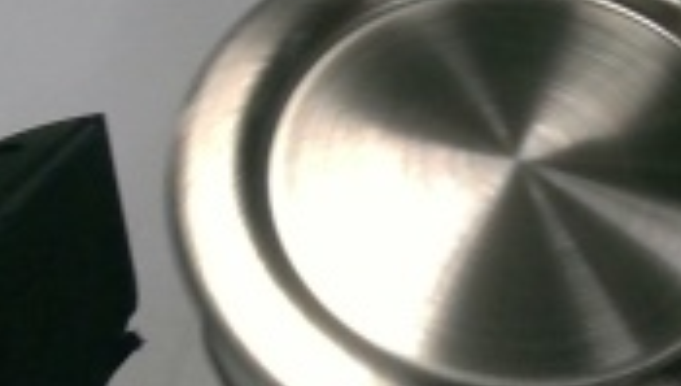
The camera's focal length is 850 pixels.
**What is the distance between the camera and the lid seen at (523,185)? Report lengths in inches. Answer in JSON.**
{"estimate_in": 3.8}

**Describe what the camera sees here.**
A shiny brushed-metal object with a raised rim fills much of the view and runs off the right side. A dark, angular piece, probably part of the gripper, comes in from the left edge. Both are seen against a plain, pale grey surface.

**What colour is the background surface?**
The background surface is light grey.

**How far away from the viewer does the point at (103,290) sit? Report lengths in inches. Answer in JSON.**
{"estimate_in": 3.5}

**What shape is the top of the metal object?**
Round, like a disc

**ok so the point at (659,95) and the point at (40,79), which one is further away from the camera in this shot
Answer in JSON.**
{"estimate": "point at (40,79)"}

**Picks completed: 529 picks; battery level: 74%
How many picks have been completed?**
529 picks

